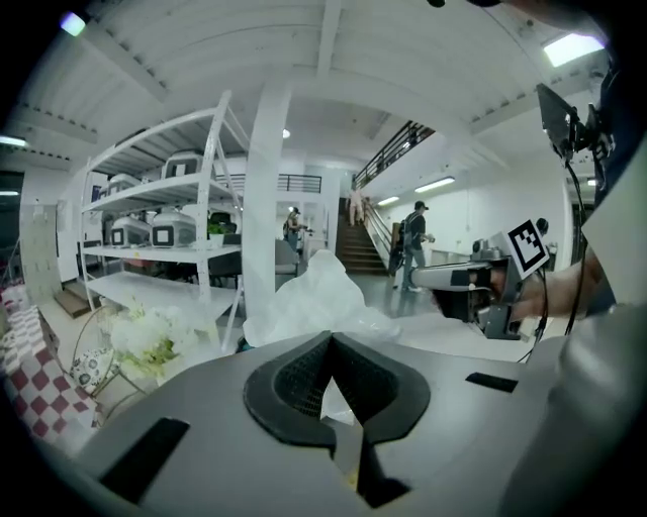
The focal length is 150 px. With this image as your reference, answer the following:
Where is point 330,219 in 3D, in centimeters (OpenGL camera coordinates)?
(4.4, 81.2, -317.7)

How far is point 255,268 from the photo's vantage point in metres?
1.164

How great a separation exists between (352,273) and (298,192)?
4.637m

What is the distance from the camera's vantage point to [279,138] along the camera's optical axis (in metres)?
1.099

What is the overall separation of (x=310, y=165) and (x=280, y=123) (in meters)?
6.004

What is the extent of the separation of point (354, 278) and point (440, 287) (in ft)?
9.792

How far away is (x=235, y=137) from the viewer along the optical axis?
84.4 centimetres

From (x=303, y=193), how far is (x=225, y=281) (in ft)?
16.994

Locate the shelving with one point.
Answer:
[174, 251]

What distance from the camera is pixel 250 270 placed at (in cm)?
115.0

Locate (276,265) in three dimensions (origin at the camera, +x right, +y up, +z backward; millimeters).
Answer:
(-546, -77, -1573)

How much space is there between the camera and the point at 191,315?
795 millimetres

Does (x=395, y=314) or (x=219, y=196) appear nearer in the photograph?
(x=219, y=196)

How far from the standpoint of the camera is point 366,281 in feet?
9.712

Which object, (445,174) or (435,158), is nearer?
(435,158)

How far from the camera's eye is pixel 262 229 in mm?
1149

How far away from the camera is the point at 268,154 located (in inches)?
40.97

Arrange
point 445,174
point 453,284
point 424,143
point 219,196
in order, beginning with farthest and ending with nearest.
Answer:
point 445,174, point 424,143, point 219,196, point 453,284
